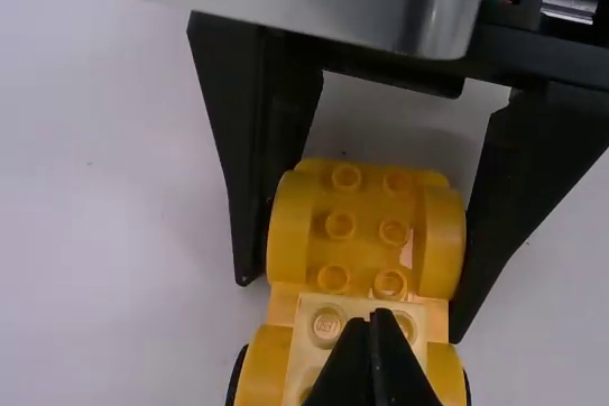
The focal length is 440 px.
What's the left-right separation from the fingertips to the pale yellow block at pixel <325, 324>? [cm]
It comes to 1.1 cm left.

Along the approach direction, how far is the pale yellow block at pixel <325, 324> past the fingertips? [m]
The pale yellow block at pixel <325, 324>: 0.007 m.

